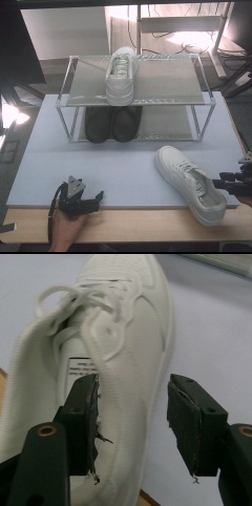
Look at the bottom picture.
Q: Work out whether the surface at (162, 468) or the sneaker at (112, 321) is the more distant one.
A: the surface at (162, 468)
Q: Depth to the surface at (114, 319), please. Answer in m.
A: 0.143 m
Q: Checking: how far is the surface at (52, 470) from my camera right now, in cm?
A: 5.4 cm
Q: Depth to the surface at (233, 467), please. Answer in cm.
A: 6.8 cm
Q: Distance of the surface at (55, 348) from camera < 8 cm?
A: no
